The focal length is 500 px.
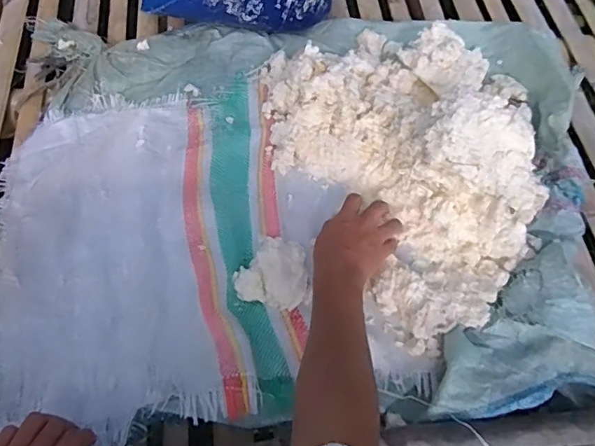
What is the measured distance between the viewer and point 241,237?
0.704 metres

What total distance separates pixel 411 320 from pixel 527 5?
71.3 centimetres

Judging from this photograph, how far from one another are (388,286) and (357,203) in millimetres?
117

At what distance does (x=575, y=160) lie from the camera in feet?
2.473

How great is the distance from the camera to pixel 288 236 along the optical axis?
71.2cm

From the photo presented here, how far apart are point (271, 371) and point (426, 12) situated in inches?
28.43

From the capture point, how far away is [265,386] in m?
0.607

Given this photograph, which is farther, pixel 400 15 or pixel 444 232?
pixel 400 15

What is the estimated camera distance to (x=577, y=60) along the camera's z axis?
940mm

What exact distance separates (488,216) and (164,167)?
0.452m

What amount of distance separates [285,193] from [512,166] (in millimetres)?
296

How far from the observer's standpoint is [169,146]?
0.742m

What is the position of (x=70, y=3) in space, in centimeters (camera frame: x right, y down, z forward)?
(-41.3, -39.8, 83.7)

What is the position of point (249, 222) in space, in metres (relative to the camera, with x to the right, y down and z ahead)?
(-0.071, -0.003, 0.717)

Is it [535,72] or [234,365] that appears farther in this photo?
[535,72]

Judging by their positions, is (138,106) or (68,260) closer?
(68,260)

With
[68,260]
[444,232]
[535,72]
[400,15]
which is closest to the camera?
[68,260]

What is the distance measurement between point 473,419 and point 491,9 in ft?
2.417

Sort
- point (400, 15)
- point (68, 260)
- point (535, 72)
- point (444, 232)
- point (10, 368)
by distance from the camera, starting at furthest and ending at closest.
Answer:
point (400, 15), point (535, 72), point (444, 232), point (68, 260), point (10, 368)

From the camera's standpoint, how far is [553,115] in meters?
0.780

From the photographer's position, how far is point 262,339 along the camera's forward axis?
2.150 ft

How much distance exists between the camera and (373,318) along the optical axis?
683mm

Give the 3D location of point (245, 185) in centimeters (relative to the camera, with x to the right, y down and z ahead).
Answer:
(-8.0, -5.7, 74.4)
